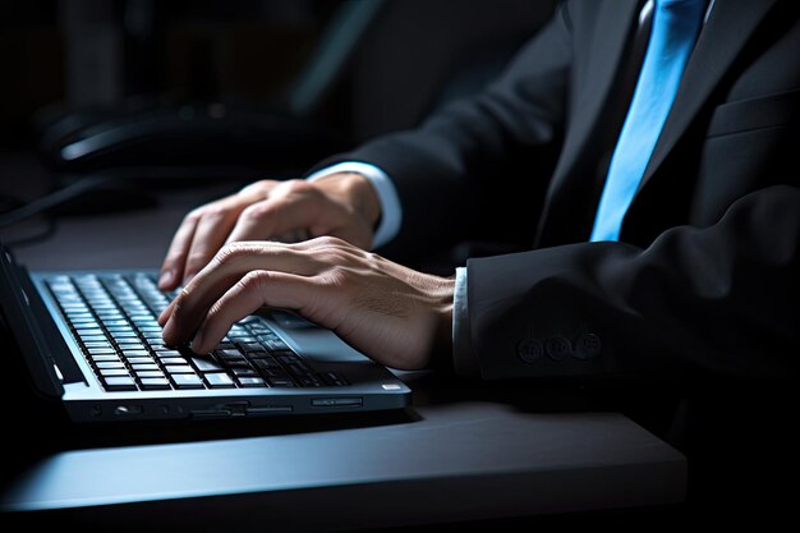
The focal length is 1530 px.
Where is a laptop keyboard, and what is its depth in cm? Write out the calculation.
Position in the image: (159, 364)
Opposite edges: (46, 283), (345, 382)
Span in pixels = sqrt((345 - 46)**2 + (382 - 283)**2) = 315 px
Real span ~ 21.0 cm
Distance = focal length * real span / span in pixels = 1530 * 21.0 / 315 = 102.0 cm
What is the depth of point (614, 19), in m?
1.384
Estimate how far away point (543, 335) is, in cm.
101.7
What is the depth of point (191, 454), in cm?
88.0
